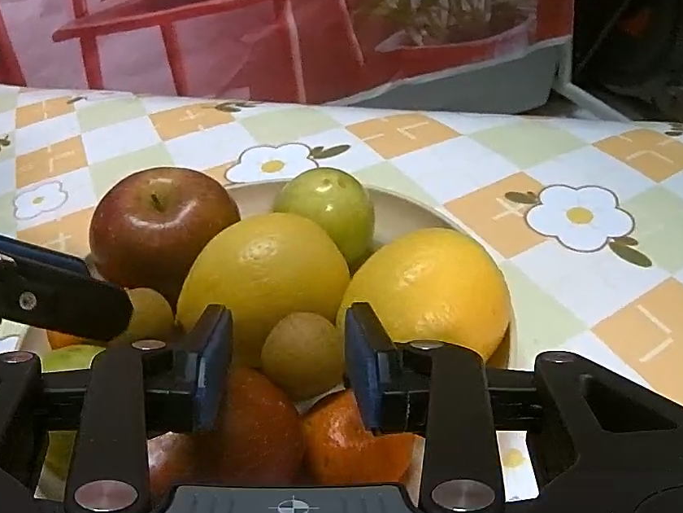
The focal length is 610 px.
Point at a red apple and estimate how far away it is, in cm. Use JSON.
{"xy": [158, 217], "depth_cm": 24.0}
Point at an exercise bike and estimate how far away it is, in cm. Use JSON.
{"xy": [650, 11], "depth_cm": 100.8}
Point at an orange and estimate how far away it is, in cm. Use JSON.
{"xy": [433, 283], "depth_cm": 18.7}
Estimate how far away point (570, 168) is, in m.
0.315
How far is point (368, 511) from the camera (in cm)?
5.6
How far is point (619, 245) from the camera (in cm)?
25.6
